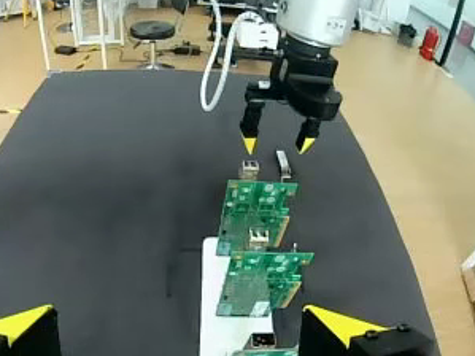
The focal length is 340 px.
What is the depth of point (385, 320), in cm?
34.8
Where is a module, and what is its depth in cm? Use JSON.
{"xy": [256, 205], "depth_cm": 31.7}
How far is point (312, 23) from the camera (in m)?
0.33
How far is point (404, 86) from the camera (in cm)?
252.3
